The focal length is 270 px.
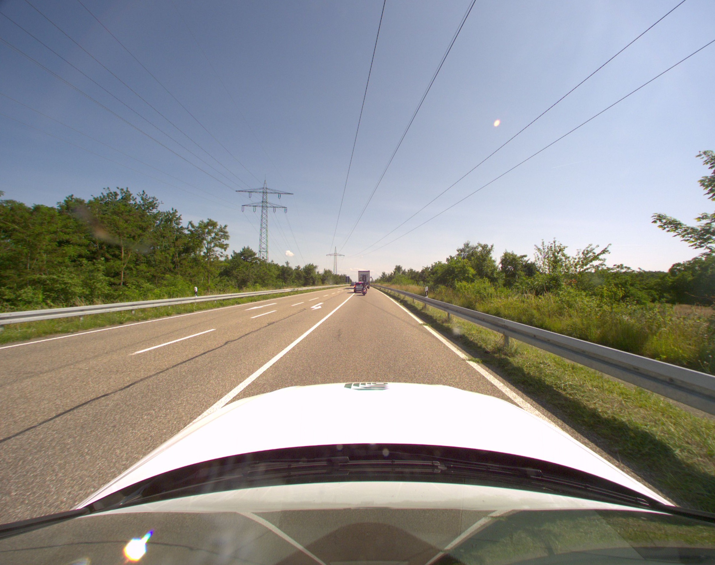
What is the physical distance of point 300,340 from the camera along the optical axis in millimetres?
7015

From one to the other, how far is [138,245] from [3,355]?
2079cm

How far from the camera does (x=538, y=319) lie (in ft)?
32.3

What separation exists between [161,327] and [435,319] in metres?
9.81

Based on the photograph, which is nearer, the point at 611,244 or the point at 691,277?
the point at 611,244

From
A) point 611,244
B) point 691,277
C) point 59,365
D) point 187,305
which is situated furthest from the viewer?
point 691,277

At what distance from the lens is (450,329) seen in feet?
26.0

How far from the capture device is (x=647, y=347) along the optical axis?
236 inches

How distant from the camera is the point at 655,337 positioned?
229 inches

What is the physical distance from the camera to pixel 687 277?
42002 mm

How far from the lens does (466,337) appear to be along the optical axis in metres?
6.69

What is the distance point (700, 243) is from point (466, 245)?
3210 cm

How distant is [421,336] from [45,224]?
22034 millimetres

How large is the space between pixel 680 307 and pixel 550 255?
1806 cm

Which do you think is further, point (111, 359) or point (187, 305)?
point (187, 305)

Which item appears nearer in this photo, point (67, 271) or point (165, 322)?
point (165, 322)

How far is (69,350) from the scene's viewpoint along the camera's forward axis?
6.28m

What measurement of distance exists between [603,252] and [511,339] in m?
21.2

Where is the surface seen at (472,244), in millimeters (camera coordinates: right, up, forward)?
(16336, 5271, 39649)

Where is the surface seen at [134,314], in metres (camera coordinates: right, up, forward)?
(-9.42, -1.35, 11.05)

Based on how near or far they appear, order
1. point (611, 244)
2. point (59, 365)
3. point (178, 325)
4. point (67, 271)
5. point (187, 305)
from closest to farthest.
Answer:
point (59, 365)
point (178, 325)
point (187, 305)
point (67, 271)
point (611, 244)

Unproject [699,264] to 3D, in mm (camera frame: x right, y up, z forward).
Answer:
(54678, 2537, 43427)

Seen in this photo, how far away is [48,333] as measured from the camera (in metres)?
7.99
